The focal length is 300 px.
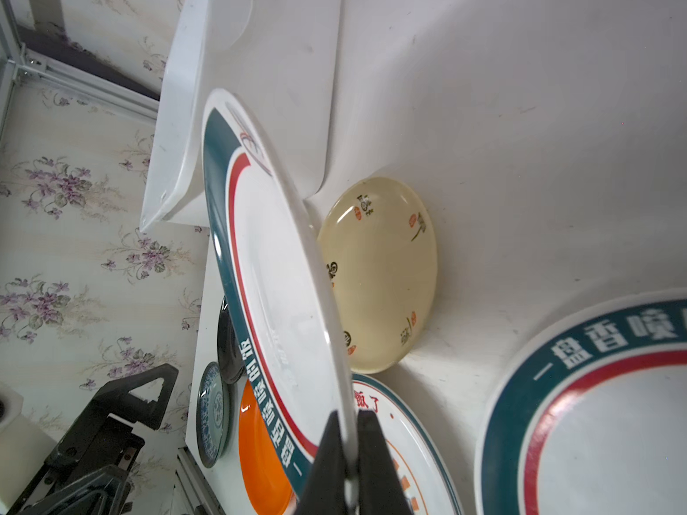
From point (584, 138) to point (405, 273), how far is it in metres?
0.13

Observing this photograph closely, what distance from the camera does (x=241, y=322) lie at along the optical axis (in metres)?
0.22

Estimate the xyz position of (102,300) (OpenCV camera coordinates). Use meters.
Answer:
(-0.519, 0.087, 0.650)

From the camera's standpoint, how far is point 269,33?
28.2 cm

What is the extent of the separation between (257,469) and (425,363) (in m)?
0.28

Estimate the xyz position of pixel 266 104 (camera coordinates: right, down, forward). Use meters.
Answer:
(-0.072, -0.135, 0.281)

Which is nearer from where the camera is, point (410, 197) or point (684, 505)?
point (684, 505)

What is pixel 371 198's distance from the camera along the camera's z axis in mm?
263

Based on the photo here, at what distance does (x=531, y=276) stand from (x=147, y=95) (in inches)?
35.58

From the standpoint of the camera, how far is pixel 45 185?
61.1 cm

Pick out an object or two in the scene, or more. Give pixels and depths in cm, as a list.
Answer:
- bin (249,63): 26.7 cm
- held plate (278,288): 16.4 cm

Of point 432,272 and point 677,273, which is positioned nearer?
point 677,273

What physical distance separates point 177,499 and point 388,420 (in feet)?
2.30

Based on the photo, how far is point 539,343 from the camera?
14.1cm

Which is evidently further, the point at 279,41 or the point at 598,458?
the point at 279,41

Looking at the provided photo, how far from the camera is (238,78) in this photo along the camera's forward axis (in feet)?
0.85

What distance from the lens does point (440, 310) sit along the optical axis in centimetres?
20.3

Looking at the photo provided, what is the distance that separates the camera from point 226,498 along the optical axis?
45.0cm
